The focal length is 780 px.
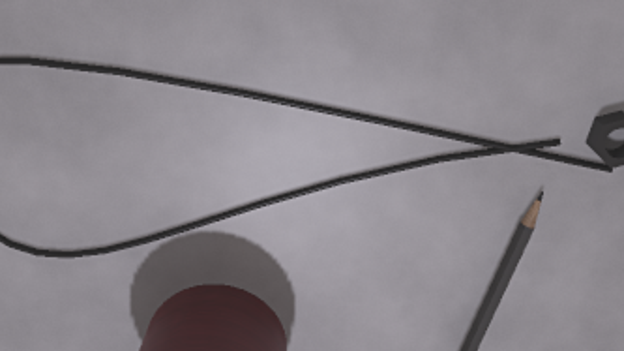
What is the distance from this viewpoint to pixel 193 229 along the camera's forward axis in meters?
0.451

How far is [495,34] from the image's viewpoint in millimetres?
404

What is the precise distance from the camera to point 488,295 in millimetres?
456

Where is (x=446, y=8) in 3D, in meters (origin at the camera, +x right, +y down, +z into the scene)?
(0.070, -0.087, 0.400)

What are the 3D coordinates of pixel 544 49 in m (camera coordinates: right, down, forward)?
(0.122, -0.066, 0.407)

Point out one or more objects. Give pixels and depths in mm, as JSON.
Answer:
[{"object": "pencil", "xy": [493, 299], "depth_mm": 454}, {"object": "nut", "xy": [623, 151], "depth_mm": 421}]

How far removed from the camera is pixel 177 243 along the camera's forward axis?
1.491ft

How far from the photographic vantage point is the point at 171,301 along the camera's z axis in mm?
461

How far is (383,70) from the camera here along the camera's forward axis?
1.355ft

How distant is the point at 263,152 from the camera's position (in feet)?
1.419

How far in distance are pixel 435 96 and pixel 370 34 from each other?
0.162ft

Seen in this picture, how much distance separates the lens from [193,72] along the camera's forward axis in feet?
1.364
